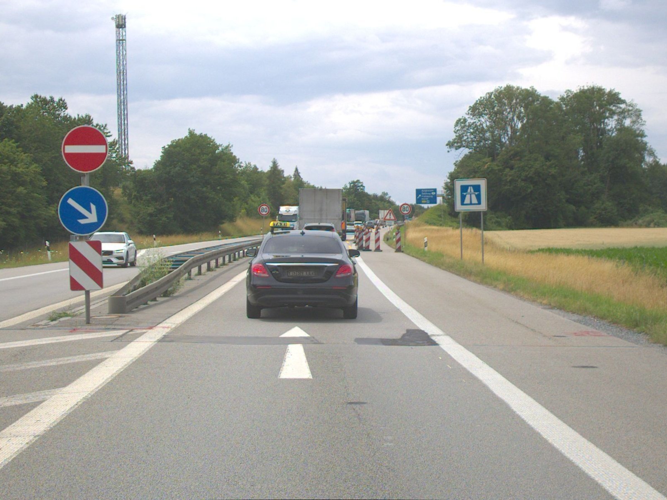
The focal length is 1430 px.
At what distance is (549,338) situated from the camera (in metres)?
20.3

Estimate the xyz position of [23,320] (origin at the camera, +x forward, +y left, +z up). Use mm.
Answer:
(22993, 4996, -1130)

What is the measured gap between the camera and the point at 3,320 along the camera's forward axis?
23.0 m

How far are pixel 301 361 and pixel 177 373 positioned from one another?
1.92 metres

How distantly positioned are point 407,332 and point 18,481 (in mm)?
13356

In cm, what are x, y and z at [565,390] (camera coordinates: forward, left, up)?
(1387, -225, -135)

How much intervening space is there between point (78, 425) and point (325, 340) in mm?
8769

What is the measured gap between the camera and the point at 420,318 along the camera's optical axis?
80.8 feet

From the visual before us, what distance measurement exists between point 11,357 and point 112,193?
5884mm

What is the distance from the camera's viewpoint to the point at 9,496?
803 centimetres

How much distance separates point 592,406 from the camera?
12.6 meters

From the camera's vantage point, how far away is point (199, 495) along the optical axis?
8.17 m

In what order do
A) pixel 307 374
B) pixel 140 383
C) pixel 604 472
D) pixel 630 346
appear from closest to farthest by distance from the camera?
pixel 604 472 < pixel 140 383 < pixel 307 374 < pixel 630 346

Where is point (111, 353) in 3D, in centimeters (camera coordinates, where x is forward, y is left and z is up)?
(1708, 266, -123)

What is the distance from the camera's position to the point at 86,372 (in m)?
14.8

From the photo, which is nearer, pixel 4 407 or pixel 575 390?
pixel 4 407

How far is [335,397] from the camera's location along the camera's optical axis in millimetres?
13006

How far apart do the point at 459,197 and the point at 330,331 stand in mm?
35463

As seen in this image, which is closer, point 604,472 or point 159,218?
point 604,472

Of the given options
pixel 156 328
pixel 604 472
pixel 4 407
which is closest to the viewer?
pixel 604 472

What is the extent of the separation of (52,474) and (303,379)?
6.00 meters

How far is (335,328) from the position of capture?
859 inches

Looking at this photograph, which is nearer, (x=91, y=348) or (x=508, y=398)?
(x=508, y=398)
